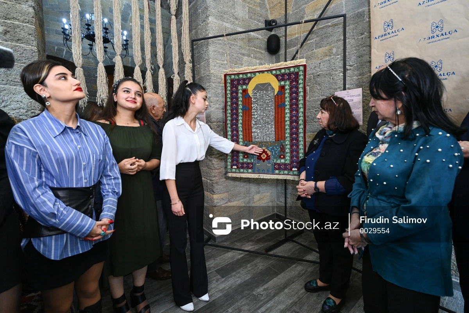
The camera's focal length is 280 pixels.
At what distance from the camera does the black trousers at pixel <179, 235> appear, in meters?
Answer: About 1.841 m
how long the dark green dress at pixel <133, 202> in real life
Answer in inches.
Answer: About 34.4 in
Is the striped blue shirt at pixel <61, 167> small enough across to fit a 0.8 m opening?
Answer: Yes
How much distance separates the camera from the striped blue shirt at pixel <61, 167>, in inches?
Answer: About 48.3 in
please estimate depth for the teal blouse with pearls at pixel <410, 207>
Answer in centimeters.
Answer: About 109.1 cm
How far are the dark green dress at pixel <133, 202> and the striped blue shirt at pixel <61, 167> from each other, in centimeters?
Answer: About 53.1 cm
